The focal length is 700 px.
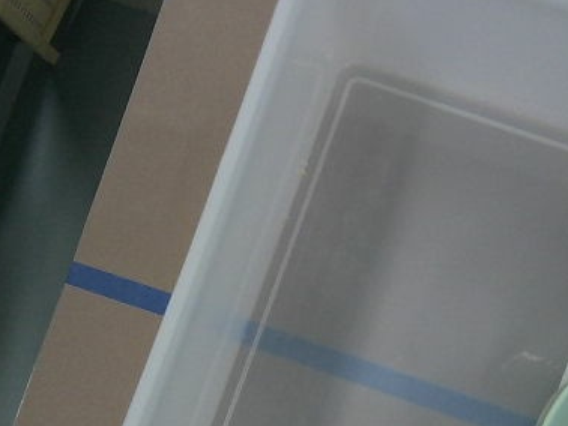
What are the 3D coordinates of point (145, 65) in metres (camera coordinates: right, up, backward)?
(-0.061, 0.065, -0.310)

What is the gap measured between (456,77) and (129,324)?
16.9cm

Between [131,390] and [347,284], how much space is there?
100 mm

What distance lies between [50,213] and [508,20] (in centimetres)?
108.0

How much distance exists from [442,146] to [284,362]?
0.11 metres

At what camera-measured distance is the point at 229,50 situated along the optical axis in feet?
1.01

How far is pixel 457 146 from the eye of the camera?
0.957ft

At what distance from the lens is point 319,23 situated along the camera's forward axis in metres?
0.24

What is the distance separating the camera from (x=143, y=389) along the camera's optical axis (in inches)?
7.47

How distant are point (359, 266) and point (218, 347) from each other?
2.63 inches

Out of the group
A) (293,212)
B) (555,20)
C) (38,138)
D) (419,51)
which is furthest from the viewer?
(38,138)

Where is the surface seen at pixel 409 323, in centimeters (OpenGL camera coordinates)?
(5.1, -4.5, -28.3)

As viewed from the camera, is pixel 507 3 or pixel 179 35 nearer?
pixel 507 3

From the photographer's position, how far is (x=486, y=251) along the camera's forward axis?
28.5 centimetres

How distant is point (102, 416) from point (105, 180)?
10.0 cm

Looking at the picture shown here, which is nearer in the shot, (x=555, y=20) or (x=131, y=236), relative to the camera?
(x=555, y=20)

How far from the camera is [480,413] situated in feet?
0.90

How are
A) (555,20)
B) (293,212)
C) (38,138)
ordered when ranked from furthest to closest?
(38,138) > (293,212) > (555,20)

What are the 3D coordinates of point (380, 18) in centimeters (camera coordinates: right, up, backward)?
(3.5, 7.1, -25.7)

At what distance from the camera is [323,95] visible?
295 millimetres

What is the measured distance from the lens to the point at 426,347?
0.28 m

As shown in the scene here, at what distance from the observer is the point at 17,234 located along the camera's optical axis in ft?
3.92

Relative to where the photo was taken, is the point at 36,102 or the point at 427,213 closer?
the point at 427,213
